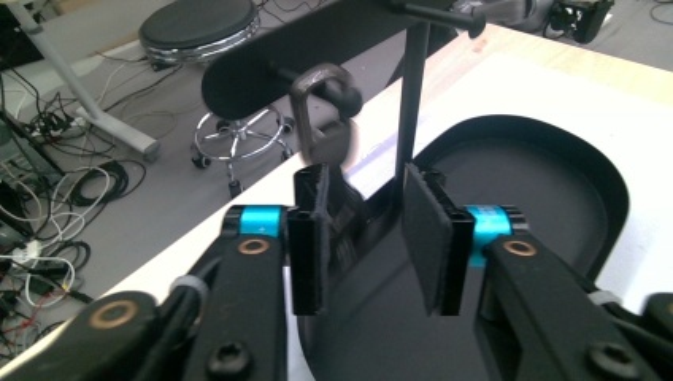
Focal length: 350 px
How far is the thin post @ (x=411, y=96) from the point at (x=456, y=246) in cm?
15.1
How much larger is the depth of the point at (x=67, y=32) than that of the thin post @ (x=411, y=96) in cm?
118.8
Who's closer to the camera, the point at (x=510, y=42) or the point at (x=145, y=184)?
point at (x=510, y=42)
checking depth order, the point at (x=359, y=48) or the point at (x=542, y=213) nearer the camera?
point at (x=359, y=48)
